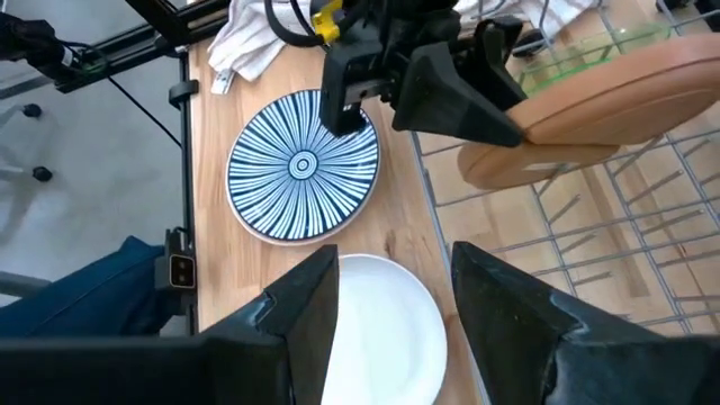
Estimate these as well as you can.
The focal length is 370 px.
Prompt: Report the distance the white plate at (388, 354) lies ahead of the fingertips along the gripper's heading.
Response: 9.1 in

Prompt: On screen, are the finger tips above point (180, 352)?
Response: yes

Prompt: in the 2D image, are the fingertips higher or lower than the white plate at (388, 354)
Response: higher

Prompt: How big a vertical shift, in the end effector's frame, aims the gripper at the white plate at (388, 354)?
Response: down 9.9 in

